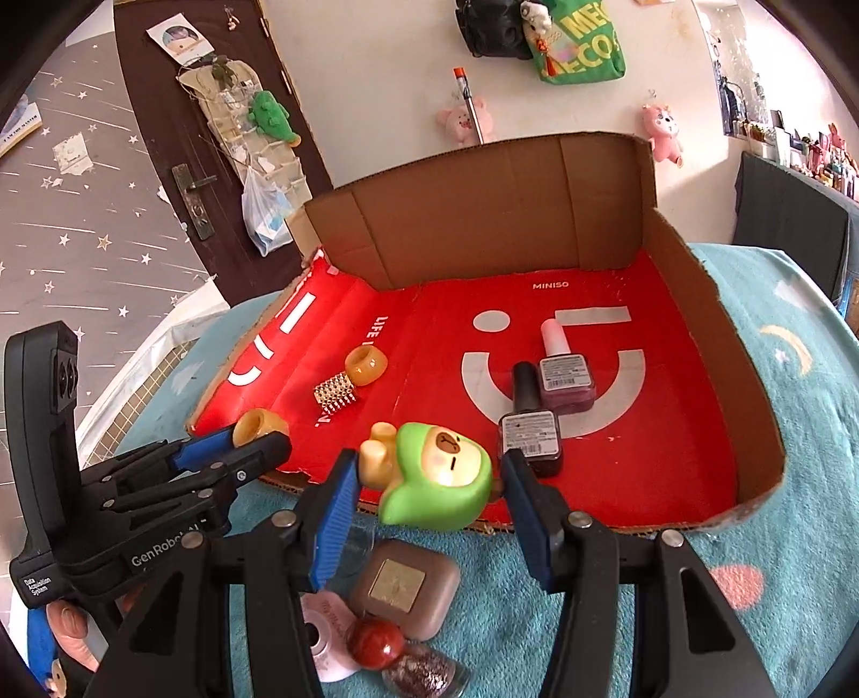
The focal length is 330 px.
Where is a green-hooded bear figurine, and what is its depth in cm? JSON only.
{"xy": [434, 473], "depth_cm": 9.7}
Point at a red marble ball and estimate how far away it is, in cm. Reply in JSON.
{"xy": [377, 640], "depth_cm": 10.2}
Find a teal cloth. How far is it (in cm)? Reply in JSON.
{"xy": [499, 626], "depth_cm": 12.1}
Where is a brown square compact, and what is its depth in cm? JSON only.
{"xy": [407, 585], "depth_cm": 13.3}
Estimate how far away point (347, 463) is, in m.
0.102
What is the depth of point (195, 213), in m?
0.692
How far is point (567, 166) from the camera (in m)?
0.226
